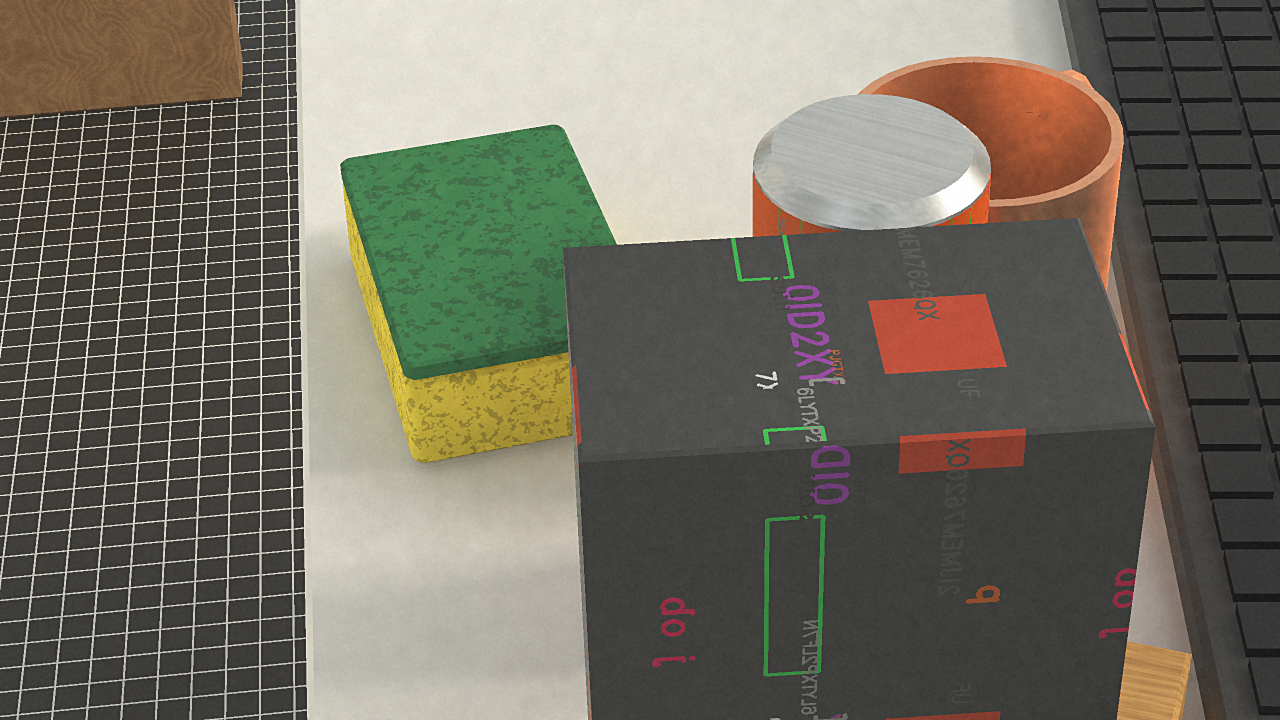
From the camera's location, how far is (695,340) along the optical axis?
17.66 inches

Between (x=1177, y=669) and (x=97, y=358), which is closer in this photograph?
(x=1177, y=669)

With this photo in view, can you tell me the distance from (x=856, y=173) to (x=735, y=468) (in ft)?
0.445

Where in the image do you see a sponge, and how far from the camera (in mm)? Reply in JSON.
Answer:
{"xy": [472, 283], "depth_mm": 683}

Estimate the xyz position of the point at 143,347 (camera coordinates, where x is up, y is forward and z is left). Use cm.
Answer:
(0.9, 185.5, 37.1)

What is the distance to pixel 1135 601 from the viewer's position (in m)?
0.629

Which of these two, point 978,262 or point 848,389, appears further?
point 978,262

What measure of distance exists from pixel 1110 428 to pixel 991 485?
0.075 feet

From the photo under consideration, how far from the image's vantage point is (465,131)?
0.811m

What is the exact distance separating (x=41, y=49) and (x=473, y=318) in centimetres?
149.9

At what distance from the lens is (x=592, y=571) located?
439mm

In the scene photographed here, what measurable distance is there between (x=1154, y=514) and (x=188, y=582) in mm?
1092

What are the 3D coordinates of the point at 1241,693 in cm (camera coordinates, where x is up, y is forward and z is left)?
(-7.8, 58.3, -14.1)

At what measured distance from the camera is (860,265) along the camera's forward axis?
466mm

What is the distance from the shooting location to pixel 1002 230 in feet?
1.553

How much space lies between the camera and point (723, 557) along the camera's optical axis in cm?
43.9

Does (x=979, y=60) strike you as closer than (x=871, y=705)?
No

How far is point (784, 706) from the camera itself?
1.519ft
